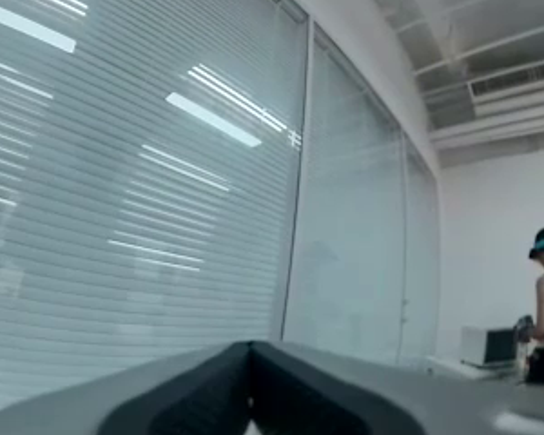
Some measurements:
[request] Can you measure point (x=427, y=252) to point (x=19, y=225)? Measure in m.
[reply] 2.924
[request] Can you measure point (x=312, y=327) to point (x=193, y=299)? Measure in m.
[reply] 0.588
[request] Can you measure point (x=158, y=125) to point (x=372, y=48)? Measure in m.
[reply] 2.176
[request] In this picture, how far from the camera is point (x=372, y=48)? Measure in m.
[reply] 2.085
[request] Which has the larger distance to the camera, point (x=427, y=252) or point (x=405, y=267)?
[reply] point (x=427, y=252)
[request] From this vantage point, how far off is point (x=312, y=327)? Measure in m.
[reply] 1.114
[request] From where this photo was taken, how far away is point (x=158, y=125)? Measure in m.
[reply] 0.704
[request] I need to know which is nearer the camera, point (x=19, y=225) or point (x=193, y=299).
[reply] point (x=19, y=225)
